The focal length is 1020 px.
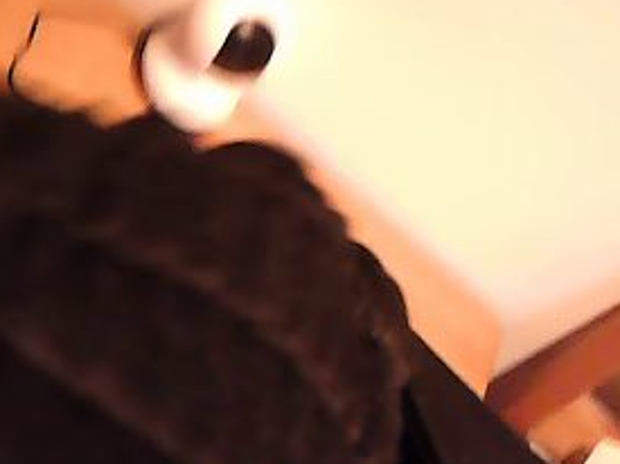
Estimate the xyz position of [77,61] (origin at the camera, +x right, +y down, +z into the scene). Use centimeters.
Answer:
(-17.7, -13.0, 78.0)

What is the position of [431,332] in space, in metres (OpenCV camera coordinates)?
(0.103, 0.084, 0.872)

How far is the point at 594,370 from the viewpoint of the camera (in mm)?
899

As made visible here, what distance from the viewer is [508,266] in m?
0.91

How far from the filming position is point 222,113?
0.83 meters

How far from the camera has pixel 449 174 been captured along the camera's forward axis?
86.4 centimetres

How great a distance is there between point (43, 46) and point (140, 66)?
0.08m

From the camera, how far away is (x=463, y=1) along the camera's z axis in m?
0.75

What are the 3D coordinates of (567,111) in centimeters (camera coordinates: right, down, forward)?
(19.9, -9.3, 78.2)

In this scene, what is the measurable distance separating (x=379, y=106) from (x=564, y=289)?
23.9 cm

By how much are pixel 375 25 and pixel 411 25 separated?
0.03 meters

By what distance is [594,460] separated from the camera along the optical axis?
2.848ft

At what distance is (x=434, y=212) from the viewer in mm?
898

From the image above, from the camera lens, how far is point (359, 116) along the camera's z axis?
0.85 meters

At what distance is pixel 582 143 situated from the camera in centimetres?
79.8
